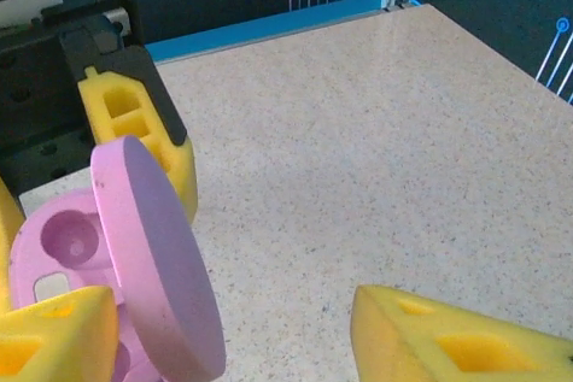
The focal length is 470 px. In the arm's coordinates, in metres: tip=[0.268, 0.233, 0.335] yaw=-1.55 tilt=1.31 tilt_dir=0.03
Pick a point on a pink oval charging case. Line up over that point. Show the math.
Pink oval charging case: pixel (122, 235)
Going straight down, the gripper lands at: (238, 353)
Gap right in the picture ≈ -0.022 m
Gap up in the picture ≈ 0.009 m
Picture right, in the arm's axes = (cos(yaw), sin(yaw)) = (cos(-1.55), sin(-1.55)) = (0.021, -1.000)
Picture up, in the arm's axes = (-sin(yaw), cos(yaw)) = (1.000, 0.021)
Move = gap right * picture right + gap up * picture up = -0.022 * (0.021, -1.000) + 0.009 * (1.000, 0.021) = (0.009, 0.022) m
Target = tip + move = (0.268, 0.233) + (0.009, 0.022) = (0.277, 0.255) m
Distance to move = sqrt(0.009^2 + 0.022^2) = 0.024 m
Lined up before the move (within 0.02 m)? 0.024 >= 0.02, so no
